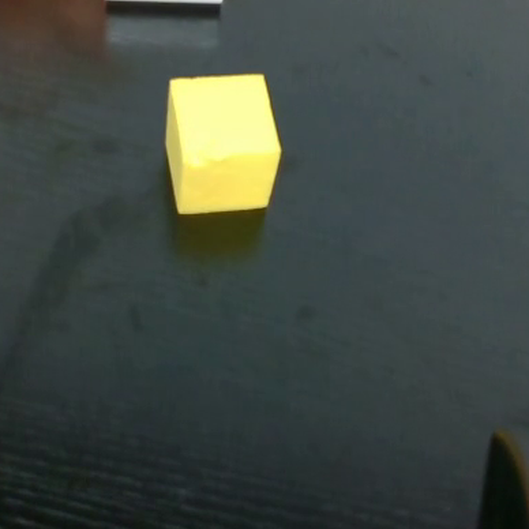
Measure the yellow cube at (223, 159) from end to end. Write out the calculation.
True span ≈ 5.0 cm
Opposite edges: (218, 77), (227, 211)
Apparent span = √((227 - 218)² + (211 - 77)²) = 134 px
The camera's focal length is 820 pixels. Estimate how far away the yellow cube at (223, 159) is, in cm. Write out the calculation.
Depth = focal length × true span / apparent span = 820 × 5.0 / 134 = 30.6 cm
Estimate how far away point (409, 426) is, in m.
0.29
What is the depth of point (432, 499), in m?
0.27
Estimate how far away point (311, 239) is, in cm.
31.9
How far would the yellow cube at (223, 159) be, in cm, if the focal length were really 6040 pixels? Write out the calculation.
Depth = focal length × true span / apparent span = 6040 × 5.0 / 134 = 225.4 cm
